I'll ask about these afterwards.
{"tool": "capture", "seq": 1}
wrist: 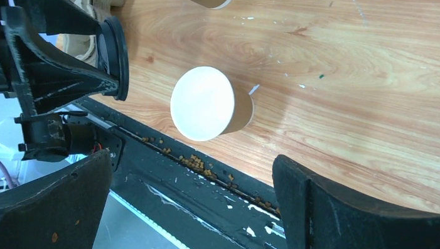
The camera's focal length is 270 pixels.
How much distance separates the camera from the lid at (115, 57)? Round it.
Seen from the camera, the lid at (115, 57) lies at a depth of 26 centimeters.
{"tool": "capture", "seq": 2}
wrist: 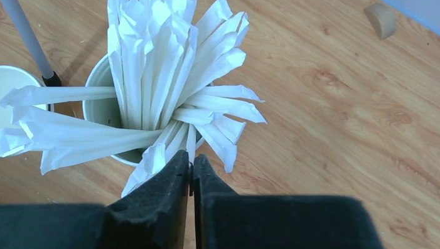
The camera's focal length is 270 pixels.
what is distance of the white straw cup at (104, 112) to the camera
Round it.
The range from the camera to the white straw cup at (104, 112) is 23 centimeters.
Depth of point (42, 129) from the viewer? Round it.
The estimated depth of point (42, 129) from the camera is 14 centimeters.
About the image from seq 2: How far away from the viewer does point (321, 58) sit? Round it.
From where the picture was taken, point (321, 58) is about 40 centimeters away.
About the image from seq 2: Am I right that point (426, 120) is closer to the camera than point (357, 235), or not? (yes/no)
no
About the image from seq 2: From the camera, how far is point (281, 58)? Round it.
From the lens, point (281, 58) is about 39 centimeters away.
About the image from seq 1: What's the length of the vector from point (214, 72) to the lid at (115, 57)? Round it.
In the real scene, point (214, 72) and the lid at (115, 57) are separated by 11 centimeters, point to point.
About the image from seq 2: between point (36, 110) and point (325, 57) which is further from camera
As for point (36, 110) and point (325, 57), the farther away is point (325, 57).
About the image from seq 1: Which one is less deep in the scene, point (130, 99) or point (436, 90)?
Between point (130, 99) and point (436, 90), the lens is nearest to point (436, 90).
